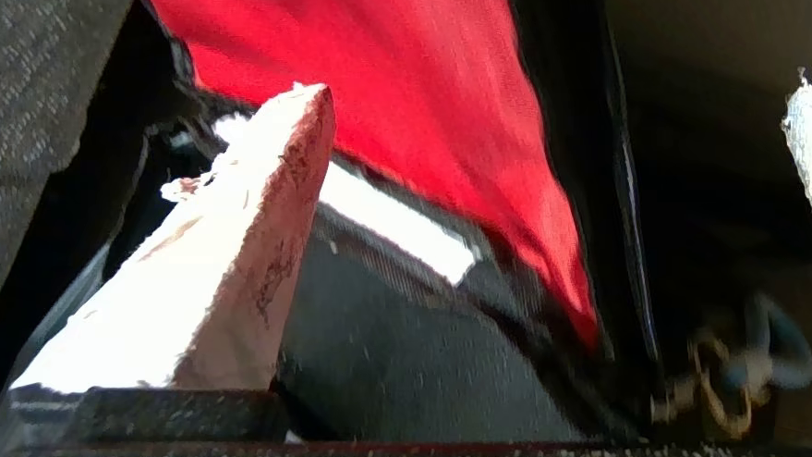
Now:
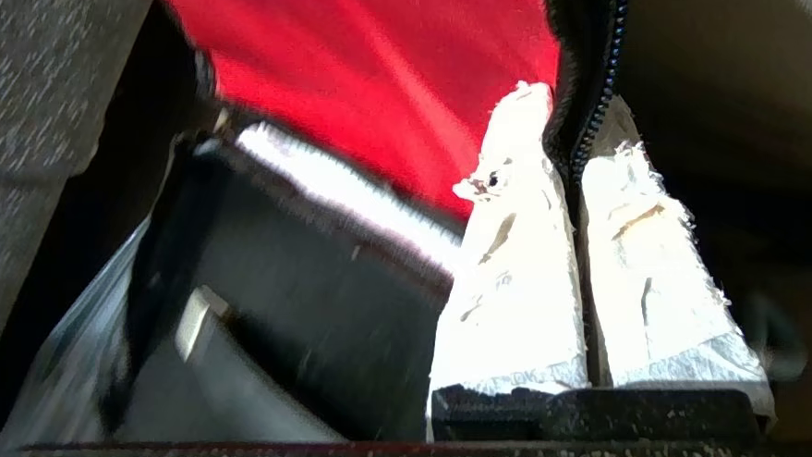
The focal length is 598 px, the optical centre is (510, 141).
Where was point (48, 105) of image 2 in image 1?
[27, 100]
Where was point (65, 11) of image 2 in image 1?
[44, 2]
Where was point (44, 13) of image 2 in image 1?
[22, 4]
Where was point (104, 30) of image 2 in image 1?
[86, 22]
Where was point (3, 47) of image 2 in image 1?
out of view
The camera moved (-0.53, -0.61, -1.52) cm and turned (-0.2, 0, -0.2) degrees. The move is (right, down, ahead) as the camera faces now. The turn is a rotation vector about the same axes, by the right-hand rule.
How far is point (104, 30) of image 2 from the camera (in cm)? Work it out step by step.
In image 1: (86, 22)
Lens distortion: small
With the camera's turn undone = (86, 22) rotated by (0.2, 0, 0.2) degrees = (86, 18)
Parallax in x = 86 - 104 = -18 px
Pixels from centre = 86 - 510 = -424 px
Depth = (focal length × move right - pixels from centre × move ahead) / parallax = (598 × (-0.53) - (-424) × (-1.52)) / (-18) = (-316.94 - 644.48) / (-18) = -961.42 / (-18) = 53.4 cm
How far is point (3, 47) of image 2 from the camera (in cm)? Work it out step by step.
In image 1: out of view, so can't triangulate
Depth by eye ≈ 48.0 cm
